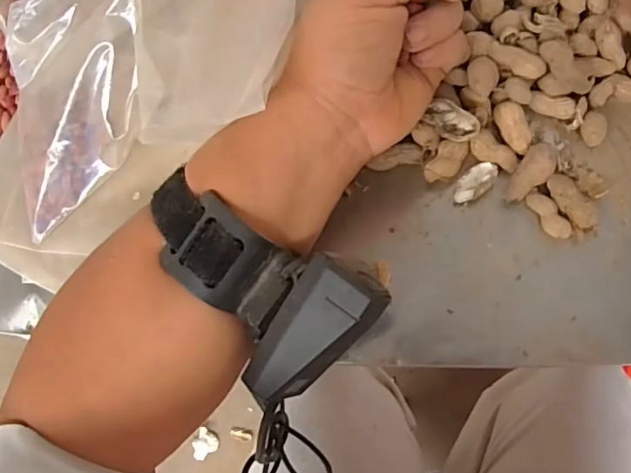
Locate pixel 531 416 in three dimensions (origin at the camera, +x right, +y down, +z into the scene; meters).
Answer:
(0.219, 0.190, 0.503)

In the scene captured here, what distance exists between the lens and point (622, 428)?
1.469 feet

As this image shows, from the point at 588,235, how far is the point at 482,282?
0.201ft

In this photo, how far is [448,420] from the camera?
0.91 metres

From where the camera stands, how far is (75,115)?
0.878 feet

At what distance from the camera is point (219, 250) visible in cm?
20.6

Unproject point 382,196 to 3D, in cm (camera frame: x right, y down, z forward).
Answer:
(3.5, -2.1, 27.7)

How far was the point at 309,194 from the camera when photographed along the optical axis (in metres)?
0.23

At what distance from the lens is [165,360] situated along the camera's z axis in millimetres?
215

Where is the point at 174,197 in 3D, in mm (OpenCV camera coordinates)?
(-59, -16, 217)

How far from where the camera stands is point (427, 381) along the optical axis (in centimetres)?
98.6

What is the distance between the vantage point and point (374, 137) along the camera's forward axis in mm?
229

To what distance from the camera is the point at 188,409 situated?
9.05 inches
